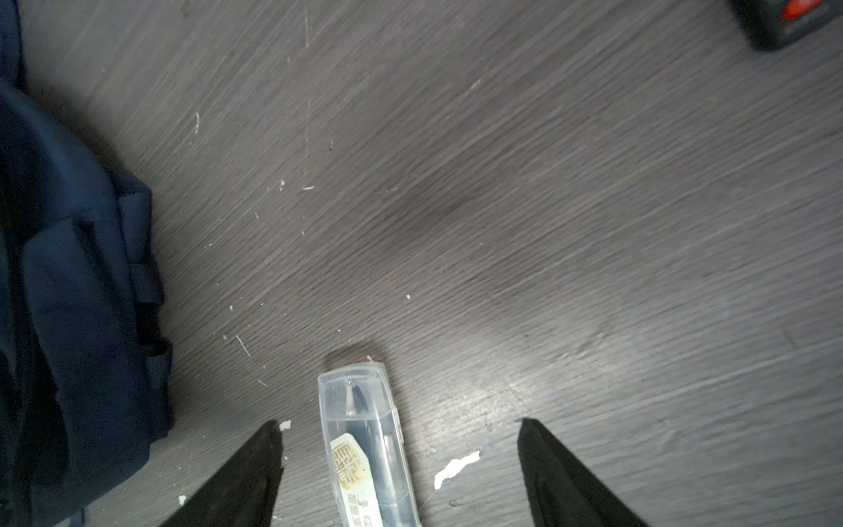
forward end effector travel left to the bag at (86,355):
68 mm.
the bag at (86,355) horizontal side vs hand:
Left.
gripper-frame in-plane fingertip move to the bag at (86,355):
Left 179 mm / down 30 mm.
